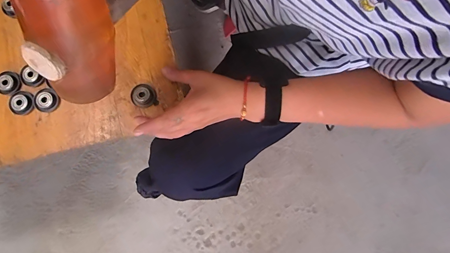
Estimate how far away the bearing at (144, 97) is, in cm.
40.1
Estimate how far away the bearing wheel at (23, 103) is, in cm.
39.8
